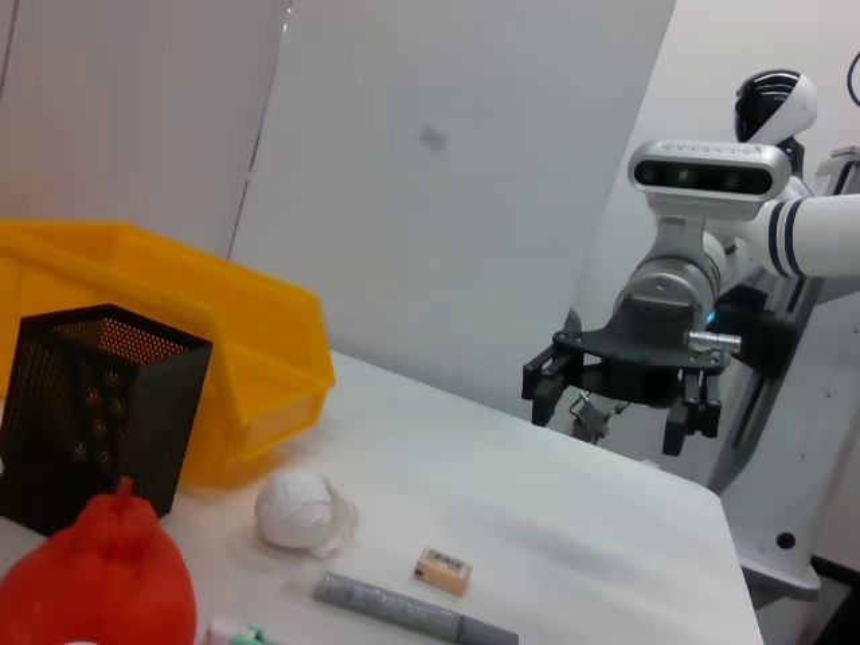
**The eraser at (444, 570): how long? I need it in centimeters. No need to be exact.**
around 3cm

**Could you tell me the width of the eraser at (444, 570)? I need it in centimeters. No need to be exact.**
Maybe 2cm.

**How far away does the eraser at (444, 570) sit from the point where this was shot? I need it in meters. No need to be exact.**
Its depth is about 0.50m.

